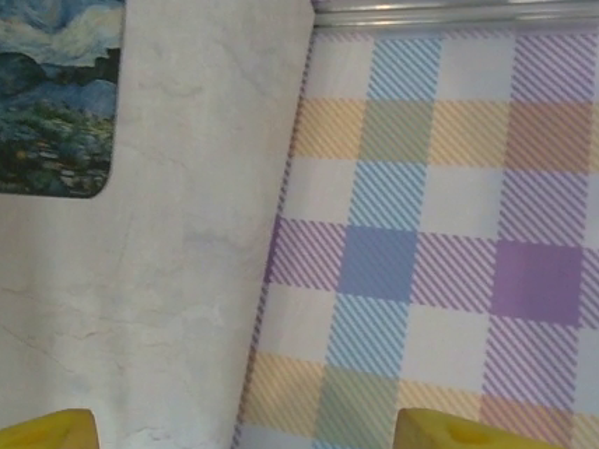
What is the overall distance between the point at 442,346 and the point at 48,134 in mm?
551

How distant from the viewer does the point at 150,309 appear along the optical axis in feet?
1.339

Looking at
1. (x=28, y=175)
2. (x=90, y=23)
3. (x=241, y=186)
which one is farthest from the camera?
(x=241, y=186)

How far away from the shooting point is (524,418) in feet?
1.996

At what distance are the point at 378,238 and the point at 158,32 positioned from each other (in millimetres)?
402

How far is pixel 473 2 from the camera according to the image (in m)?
0.722

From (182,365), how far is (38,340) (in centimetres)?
19.0

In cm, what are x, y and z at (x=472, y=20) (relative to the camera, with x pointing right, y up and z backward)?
(21.8, 26.1, -72.8)

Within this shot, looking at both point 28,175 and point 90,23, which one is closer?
point 28,175

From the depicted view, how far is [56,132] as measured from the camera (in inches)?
7.53

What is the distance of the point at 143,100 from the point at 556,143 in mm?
509

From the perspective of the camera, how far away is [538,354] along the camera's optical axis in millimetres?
623

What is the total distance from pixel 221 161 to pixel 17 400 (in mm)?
285

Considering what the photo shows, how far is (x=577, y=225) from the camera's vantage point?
0.649 metres

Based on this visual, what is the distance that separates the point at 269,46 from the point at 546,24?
35.8cm

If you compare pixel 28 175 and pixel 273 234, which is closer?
pixel 28 175

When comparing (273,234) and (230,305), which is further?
(273,234)

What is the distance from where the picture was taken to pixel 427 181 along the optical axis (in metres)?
0.704

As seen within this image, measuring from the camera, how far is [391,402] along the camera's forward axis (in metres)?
0.641

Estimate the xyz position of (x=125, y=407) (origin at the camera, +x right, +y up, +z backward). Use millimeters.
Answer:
(-127, -134, -388)

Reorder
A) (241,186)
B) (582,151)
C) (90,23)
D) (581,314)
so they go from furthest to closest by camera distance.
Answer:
(582,151), (581,314), (241,186), (90,23)

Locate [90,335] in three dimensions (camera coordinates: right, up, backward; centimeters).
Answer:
(-13.4, -7.1, -33.9)

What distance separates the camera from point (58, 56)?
18.8 cm
